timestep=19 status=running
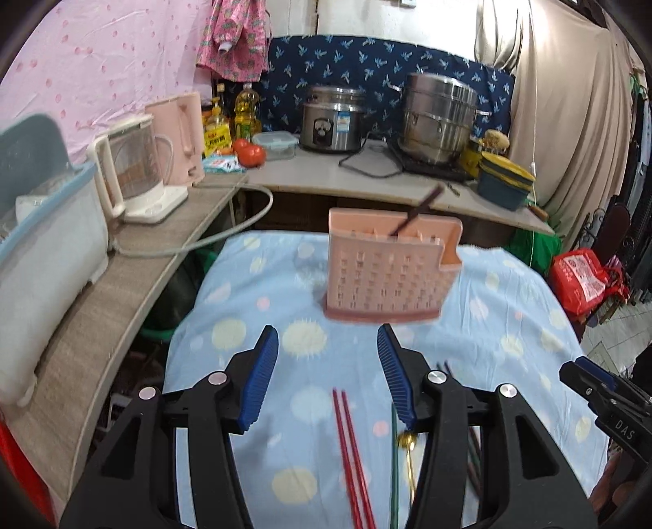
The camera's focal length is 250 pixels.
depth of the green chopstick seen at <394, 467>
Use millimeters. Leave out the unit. 200
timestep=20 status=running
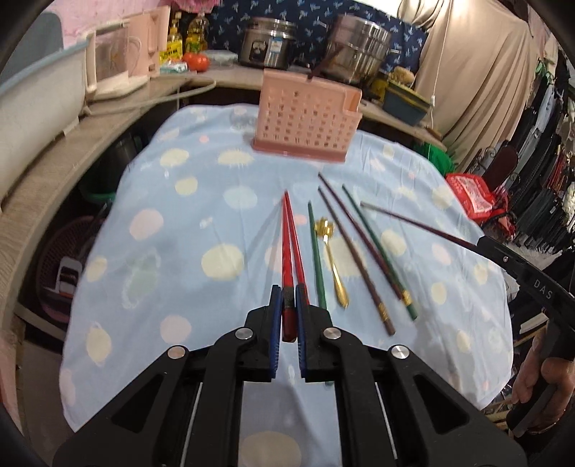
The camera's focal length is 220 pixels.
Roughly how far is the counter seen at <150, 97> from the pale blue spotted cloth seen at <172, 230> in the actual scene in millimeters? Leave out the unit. 371
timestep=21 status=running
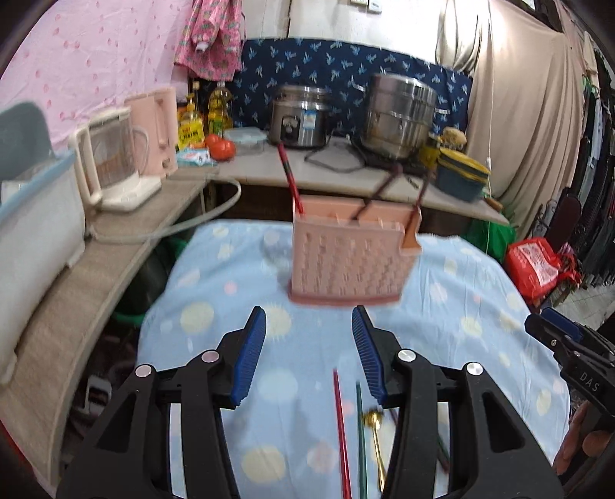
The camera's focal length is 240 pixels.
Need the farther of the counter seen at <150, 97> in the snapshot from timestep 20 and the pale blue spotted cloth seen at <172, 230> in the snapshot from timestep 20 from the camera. counter
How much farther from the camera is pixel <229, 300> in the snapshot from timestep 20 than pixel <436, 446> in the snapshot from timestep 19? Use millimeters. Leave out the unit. 160
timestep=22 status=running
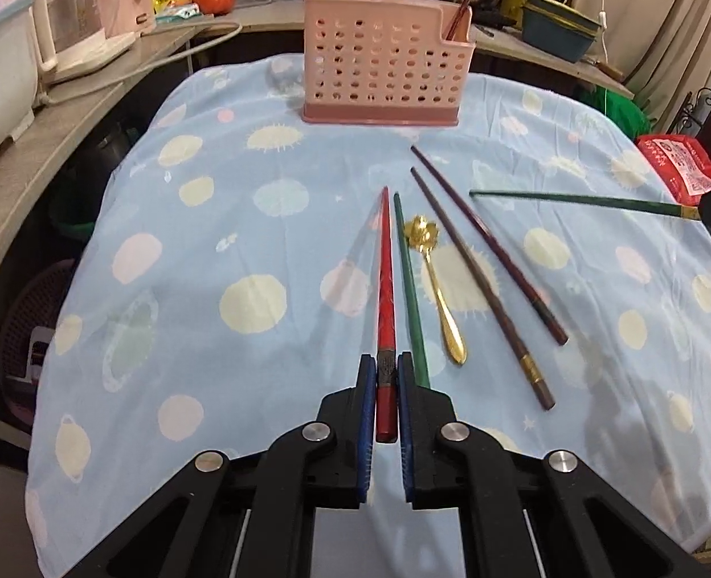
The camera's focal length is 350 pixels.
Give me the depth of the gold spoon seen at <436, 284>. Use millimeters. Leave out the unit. 245
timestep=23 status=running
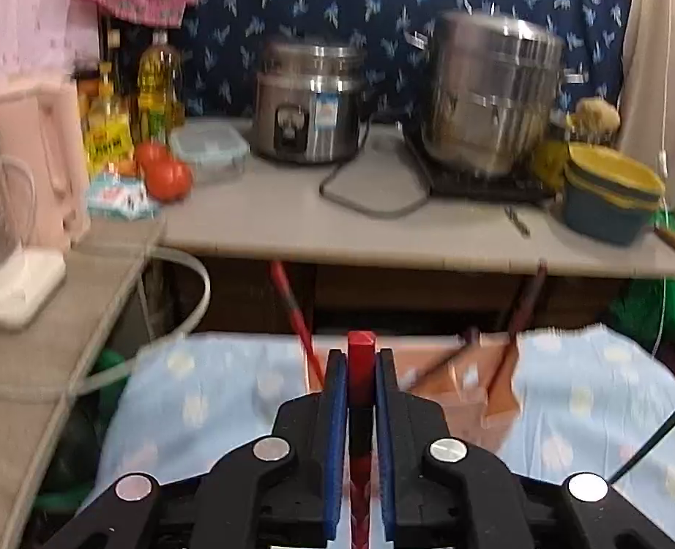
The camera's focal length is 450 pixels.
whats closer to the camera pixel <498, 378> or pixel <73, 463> pixel <498, 378>
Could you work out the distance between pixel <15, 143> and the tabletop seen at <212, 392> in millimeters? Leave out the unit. 408
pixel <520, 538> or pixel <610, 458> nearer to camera pixel <520, 538>
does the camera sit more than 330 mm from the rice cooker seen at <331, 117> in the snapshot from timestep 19 yes
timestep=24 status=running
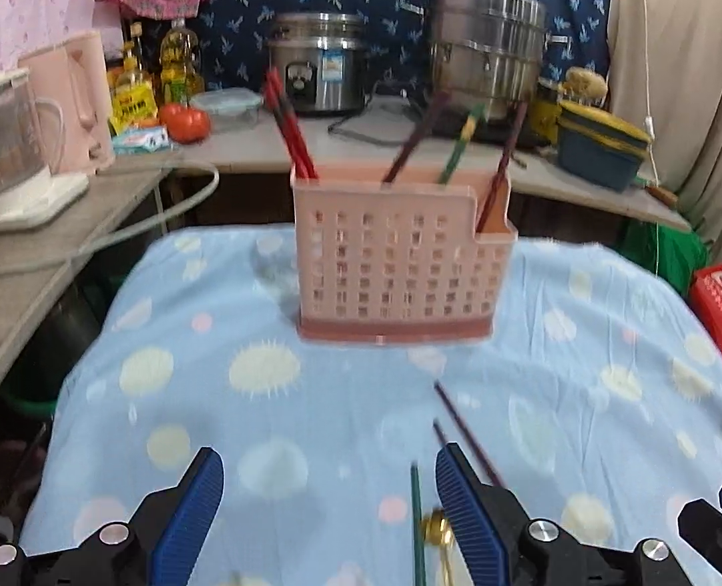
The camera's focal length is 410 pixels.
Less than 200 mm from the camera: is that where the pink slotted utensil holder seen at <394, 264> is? no
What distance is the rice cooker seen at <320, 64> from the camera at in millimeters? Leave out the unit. 815
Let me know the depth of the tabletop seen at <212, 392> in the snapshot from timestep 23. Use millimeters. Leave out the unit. 460
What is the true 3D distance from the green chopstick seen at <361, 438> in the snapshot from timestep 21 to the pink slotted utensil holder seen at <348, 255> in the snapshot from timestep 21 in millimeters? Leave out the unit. 229
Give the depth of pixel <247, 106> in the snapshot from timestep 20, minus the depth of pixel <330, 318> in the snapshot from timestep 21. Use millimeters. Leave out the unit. 102
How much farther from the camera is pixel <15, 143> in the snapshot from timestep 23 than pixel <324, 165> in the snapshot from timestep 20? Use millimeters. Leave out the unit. 72
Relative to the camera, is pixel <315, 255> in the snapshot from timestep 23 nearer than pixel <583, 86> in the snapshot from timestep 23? yes
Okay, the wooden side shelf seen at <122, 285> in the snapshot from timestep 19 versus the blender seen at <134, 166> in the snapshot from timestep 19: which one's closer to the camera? wooden side shelf
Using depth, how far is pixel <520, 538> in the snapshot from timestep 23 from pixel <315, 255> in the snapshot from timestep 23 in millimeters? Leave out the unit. 650
